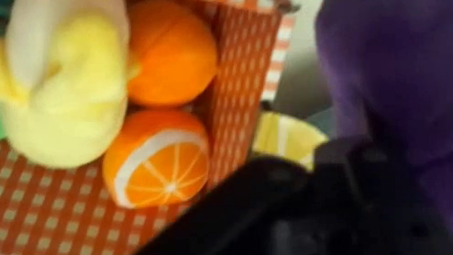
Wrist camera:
[request] How wide is the orange-slice toy near (157, 159), so I know how far to open the claw, in m?
[reply] 0.051 m
[request] Which one's further back, the orange-slice toy near (157, 159) or the plush banana?
[reply] The orange-slice toy
[request] Between the yellow fruit slice and the round orange toy near (173, 53), which is nearer the lens?
[reply] The yellow fruit slice
